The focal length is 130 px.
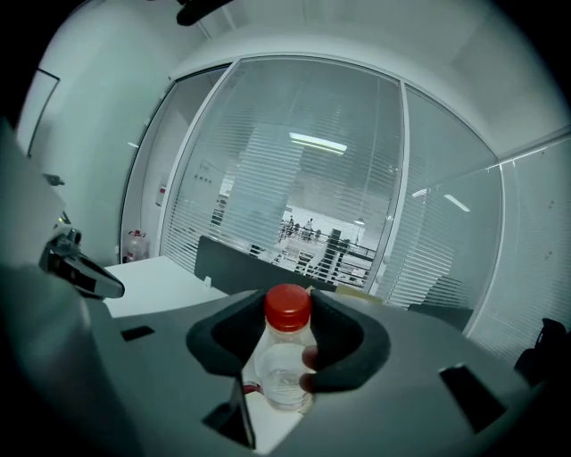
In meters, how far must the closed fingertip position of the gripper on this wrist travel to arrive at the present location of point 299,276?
0.481

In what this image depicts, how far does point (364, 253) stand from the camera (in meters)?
0.564

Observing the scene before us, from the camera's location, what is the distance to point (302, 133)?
0.601m

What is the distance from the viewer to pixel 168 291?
1.457ft

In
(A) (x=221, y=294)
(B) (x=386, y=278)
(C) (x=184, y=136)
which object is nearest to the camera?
(B) (x=386, y=278)

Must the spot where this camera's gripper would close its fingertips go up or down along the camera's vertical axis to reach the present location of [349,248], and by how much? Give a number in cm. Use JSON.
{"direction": "down", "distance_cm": 5.8}

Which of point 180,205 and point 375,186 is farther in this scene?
point 180,205

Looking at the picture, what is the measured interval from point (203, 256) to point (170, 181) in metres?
0.552

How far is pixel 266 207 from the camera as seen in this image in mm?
643

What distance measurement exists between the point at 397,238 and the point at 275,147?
0.734 m

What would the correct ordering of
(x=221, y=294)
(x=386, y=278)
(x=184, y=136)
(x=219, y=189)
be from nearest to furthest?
(x=386, y=278) < (x=221, y=294) < (x=219, y=189) < (x=184, y=136)

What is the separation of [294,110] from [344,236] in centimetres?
71.6

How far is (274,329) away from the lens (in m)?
0.096

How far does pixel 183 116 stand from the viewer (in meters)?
1.368

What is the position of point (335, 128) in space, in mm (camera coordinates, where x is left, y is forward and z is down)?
(-245, 575, -488)

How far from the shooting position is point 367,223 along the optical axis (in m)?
0.561

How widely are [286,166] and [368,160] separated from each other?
1.301 ft

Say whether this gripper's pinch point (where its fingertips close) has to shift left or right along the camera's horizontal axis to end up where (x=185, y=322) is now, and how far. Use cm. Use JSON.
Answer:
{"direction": "left", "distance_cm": 3.8}

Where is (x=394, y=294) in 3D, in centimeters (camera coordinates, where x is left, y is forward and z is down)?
(-52.2, 50.2, 33.8)

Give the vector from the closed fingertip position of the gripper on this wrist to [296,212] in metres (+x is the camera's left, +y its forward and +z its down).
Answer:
(-0.054, 0.514, -0.106)

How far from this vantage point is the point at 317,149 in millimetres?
593

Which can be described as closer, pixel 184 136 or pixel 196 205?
pixel 196 205

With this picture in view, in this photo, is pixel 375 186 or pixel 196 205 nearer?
pixel 375 186

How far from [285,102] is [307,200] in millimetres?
596

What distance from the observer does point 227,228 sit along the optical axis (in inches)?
26.54

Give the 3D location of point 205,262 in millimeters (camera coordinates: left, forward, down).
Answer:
(416, 617, 199)

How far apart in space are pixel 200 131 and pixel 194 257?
810 millimetres
